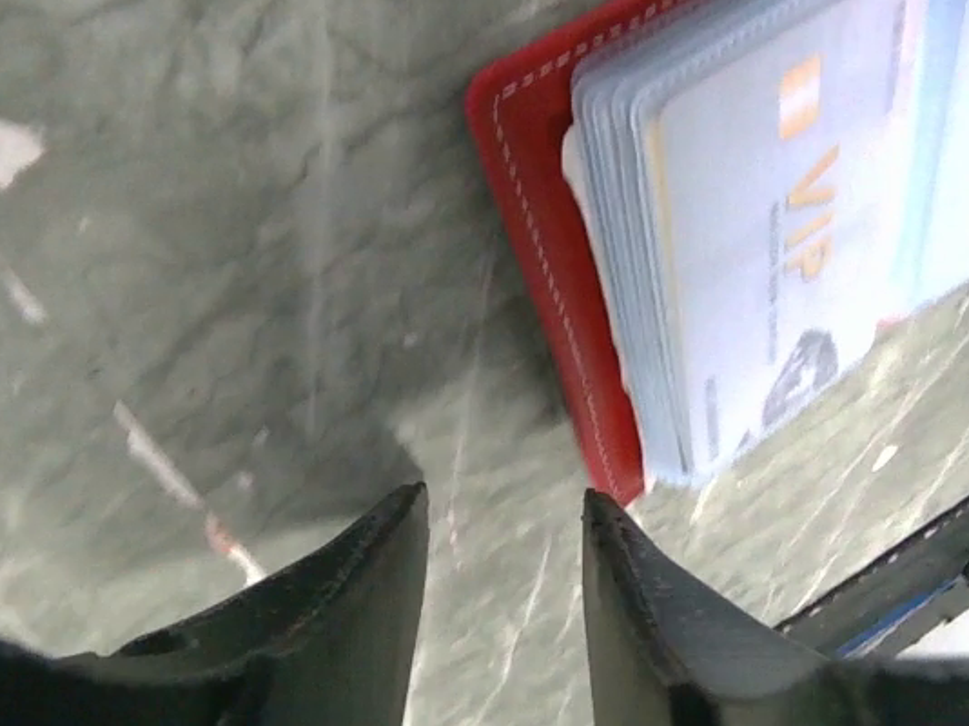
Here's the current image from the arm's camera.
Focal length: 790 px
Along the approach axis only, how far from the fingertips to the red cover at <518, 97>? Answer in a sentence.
The red cover at <518, 97> lies ahead of the gripper tips, along the gripper axis, by 2.0 centimeters.

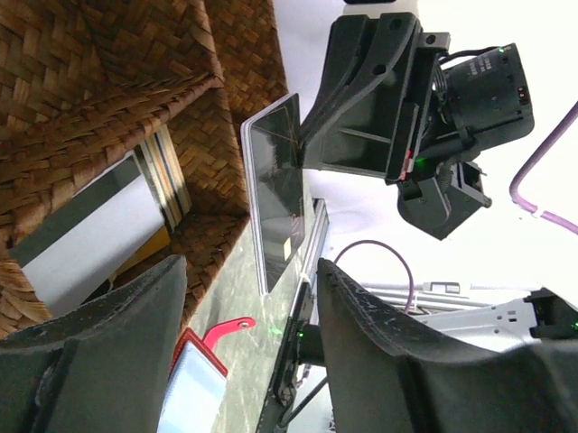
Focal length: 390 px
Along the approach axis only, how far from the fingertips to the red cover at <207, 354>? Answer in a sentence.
The red cover at <207, 354> lies ahead of the gripper tips, along the gripper axis, by 5.1 centimeters.

